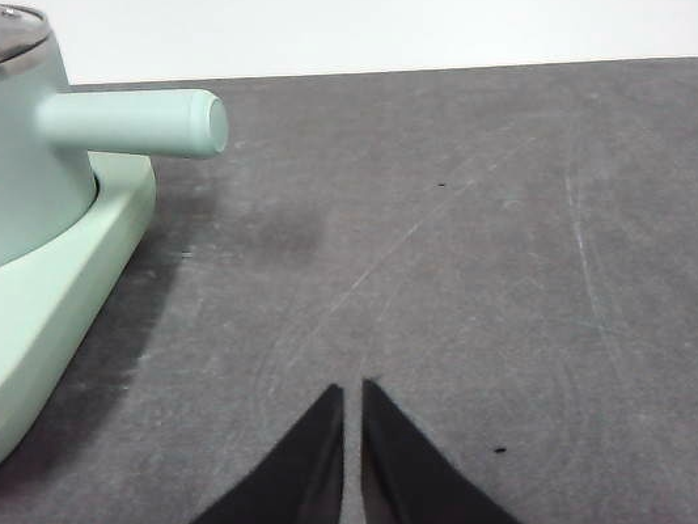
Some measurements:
Question: Do you think pixel x=455, y=64 or pixel x=580, y=223 is closer to the camera? Reply in plain English.
Answer: In the depth comparison of pixel x=455, y=64 and pixel x=580, y=223, the closer one is pixel x=580, y=223.

Question: Estimate depth: pixel x=528, y=351. Use cm. Reply in plain English.
Answer: The distance from the camera to pixel x=528, y=351 comes out to 29.9 cm.

Question: Can you tell how far pixel x=386, y=224 is from the camera, in cm? Reply in plain English.
Answer: Pixel x=386, y=224 lies at roughly 40.8 cm from the camera.

Question: What distance is pixel x=380, y=198 from the camera at, in cm? Reply in plain English.
Answer: The range from the camera to pixel x=380, y=198 is 44.0 cm.

Question: Give me the depth of pixel x=138, y=339. Use cm. Reply in plain English.
Answer: Pixel x=138, y=339 lies at roughly 31.7 cm from the camera.

